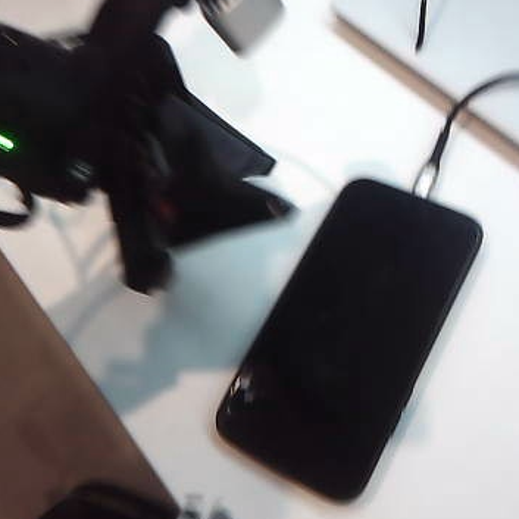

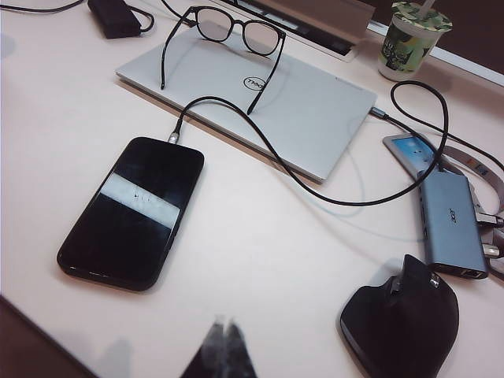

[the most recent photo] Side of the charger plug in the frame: left.
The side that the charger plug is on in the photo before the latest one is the right.
